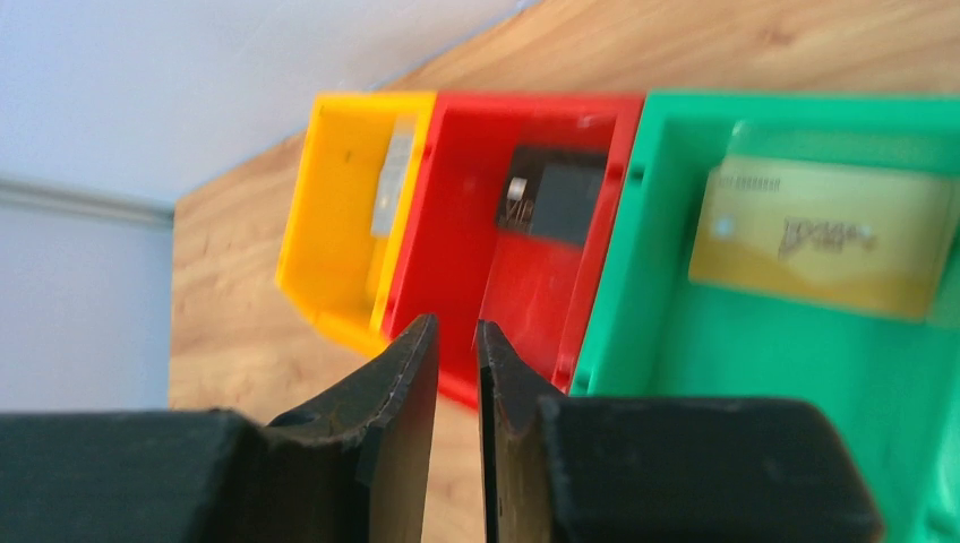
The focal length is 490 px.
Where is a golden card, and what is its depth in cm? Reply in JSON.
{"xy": [828, 234], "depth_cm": 20.0}
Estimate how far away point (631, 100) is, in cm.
20.3
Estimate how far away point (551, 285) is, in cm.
30.0
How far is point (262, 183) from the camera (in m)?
0.529
